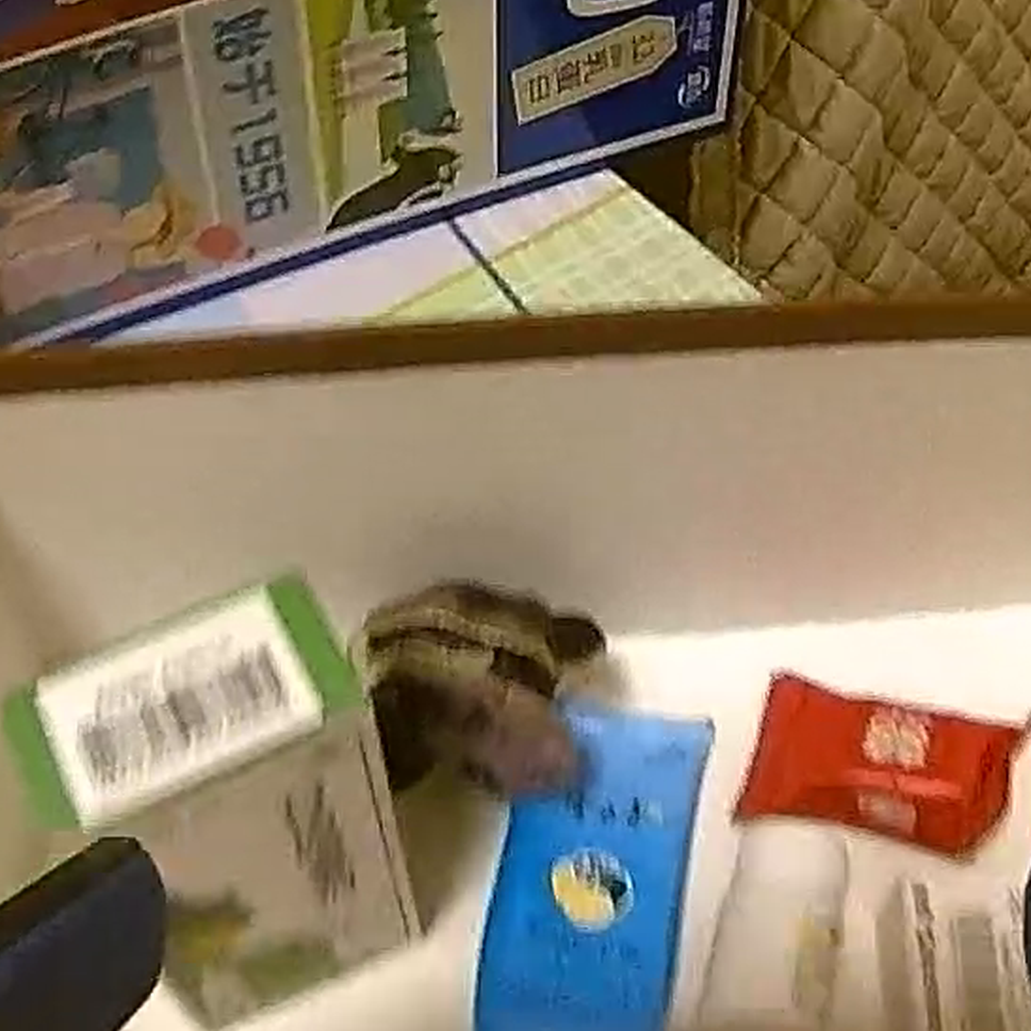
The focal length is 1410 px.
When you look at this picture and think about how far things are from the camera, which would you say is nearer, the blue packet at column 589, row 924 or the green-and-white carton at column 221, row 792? the green-and-white carton
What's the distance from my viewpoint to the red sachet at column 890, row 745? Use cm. about 31.5 centimetres
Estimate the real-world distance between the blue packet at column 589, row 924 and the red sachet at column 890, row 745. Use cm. about 8.0 centimetres
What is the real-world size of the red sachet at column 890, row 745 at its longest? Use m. about 0.061 metres
